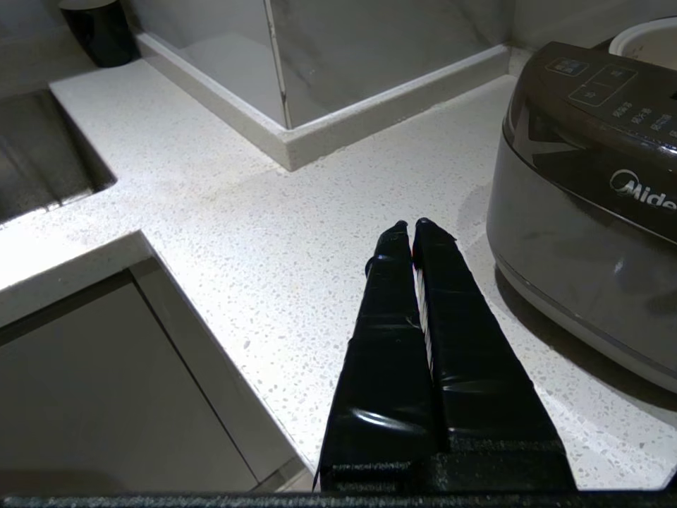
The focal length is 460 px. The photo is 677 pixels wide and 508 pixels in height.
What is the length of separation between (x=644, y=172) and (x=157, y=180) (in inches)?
19.51

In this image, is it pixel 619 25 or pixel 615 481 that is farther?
pixel 619 25

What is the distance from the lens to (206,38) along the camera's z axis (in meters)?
0.588

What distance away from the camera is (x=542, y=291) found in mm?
295

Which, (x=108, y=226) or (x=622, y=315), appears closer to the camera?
(x=622, y=315)

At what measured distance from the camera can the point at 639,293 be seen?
235mm

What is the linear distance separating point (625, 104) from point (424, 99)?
0.408 m

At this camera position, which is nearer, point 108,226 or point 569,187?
point 569,187

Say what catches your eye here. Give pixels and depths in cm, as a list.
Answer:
- cooker [632, 232]: 22.0 cm

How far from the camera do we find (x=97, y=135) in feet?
2.074

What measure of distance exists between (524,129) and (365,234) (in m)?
0.212

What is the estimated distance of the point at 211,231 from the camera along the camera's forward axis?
0.475m

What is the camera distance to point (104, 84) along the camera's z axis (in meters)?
0.748

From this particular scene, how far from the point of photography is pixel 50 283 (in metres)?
0.464

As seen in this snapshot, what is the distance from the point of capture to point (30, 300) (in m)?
0.460

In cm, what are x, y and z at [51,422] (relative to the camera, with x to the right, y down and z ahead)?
(-33.6, 19.9, 56.4)

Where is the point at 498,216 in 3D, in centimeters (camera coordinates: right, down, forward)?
(11.5, -2.6, 31.6)

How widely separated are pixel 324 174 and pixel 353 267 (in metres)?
0.154
